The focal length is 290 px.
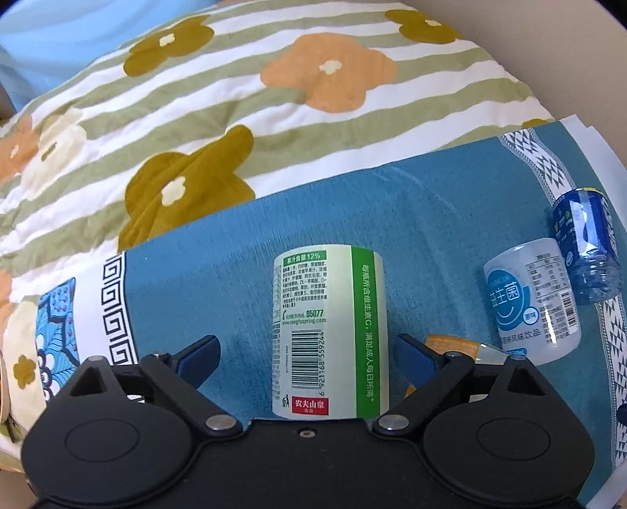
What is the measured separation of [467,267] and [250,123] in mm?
433

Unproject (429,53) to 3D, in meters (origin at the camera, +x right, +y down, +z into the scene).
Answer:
(0.294, -0.530, 0.513)

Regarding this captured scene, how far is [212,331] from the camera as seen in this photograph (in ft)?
0.637

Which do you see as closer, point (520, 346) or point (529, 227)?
point (520, 346)

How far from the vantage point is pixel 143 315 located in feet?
0.648

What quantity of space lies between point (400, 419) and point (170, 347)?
0.179 metres

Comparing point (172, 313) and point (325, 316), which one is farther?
point (172, 313)

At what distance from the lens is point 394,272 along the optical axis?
0.203m

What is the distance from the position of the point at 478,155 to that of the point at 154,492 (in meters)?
0.329

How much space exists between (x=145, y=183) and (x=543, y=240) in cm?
55.9

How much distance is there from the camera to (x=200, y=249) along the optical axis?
21.3 cm

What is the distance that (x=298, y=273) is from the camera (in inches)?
5.63

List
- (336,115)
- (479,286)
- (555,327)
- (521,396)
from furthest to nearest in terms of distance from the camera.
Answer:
(336,115) > (479,286) > (555,327) > (521,396)

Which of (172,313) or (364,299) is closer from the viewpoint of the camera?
(364,299)

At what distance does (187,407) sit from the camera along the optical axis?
0.066 metres

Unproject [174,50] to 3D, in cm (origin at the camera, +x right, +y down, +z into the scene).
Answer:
(-34.5, -57.6, 53.5)

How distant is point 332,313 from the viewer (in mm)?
132

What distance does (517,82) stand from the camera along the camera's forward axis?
0.455 metres

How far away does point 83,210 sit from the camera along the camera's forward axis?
44.5 cm

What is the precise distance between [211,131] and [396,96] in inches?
14.30

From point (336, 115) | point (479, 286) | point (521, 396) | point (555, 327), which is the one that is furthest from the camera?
point (336, 115)

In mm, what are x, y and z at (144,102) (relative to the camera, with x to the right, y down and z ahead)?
(-367, -383, 501)

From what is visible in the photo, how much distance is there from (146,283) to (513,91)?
2.438 ft
